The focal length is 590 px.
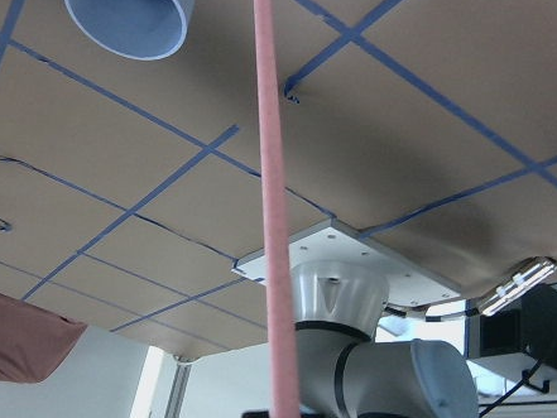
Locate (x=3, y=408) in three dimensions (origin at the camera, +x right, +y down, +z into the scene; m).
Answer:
(-1.088, 0.789, 2.228)

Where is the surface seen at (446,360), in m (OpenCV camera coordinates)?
(0.197, 0.179, 0.698)

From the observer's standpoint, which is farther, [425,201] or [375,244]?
[375,244]

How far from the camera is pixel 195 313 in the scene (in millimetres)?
1225

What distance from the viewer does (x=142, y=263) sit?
1.025 metres

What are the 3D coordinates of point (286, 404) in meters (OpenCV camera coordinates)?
(0.002, 0.049, 0.144)

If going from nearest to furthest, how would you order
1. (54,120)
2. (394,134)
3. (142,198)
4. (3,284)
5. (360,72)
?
1. (360,72)
2. (394,134)
3. (54,120)
4. (142,198)
5. (3,284)

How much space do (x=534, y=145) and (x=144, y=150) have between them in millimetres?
421

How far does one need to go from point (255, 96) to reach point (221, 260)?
1.389 ft

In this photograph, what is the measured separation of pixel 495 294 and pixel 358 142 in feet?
1.129

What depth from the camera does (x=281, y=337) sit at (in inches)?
6.04

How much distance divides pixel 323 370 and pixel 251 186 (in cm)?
26.3

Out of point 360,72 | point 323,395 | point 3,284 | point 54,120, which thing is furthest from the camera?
point 3,284

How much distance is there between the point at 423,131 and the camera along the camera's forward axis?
0.582m

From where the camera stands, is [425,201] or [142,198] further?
[142,198]

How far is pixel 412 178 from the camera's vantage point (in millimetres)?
655

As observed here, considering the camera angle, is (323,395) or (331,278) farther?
(331,278)

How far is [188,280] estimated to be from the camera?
1.060m

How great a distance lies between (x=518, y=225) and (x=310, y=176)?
0.249 m

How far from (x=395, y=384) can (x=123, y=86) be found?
0.455m

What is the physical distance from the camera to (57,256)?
1.078 meters

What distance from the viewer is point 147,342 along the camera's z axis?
1.522 metres

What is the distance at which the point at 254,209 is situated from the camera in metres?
0.778
